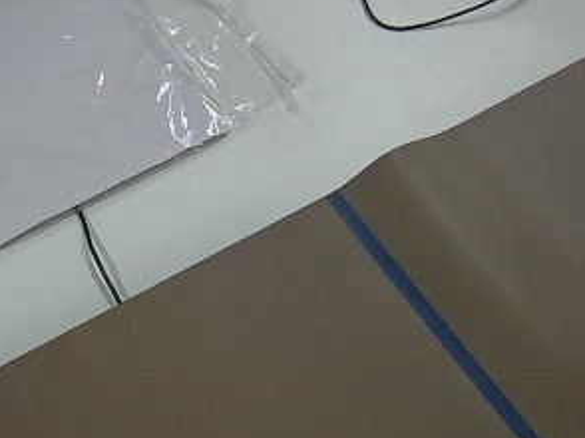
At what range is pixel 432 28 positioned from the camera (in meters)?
0.853

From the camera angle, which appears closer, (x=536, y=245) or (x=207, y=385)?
(x=207, y=385)

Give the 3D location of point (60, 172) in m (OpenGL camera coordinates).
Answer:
(-0.193, 0.039, -0.768)

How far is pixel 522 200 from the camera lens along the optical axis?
61.2 centimetres

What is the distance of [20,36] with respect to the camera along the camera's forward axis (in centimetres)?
85.4

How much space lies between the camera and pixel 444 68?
824 millimetres

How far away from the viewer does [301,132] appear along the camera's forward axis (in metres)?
0.789

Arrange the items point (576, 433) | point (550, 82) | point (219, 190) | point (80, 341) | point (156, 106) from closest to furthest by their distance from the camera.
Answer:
point (576, 433), point (80, 341), point (550, 82), point (219, 190), point (156, 106)

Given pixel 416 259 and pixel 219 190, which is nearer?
pixel 416 259

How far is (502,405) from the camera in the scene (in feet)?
1.742

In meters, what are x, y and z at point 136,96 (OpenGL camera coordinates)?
(-0.136, 0.106, -0.813)

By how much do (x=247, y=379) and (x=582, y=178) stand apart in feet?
0.849

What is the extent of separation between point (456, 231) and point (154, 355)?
0.681 feet

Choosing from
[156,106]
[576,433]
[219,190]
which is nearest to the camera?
[576,433]

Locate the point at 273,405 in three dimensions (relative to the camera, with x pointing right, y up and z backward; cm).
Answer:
(-1.1, -10.9, -53.6)

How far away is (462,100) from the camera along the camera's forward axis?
0.802 m

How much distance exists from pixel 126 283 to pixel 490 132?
0.956ft

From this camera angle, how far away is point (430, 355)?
55.1cm

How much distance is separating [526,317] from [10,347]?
14.67 inches

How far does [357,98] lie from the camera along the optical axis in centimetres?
80.8

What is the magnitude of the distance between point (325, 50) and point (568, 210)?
1.027 ft

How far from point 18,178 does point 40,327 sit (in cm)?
14.3

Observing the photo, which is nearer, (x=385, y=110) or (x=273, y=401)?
(x=273, y=401)
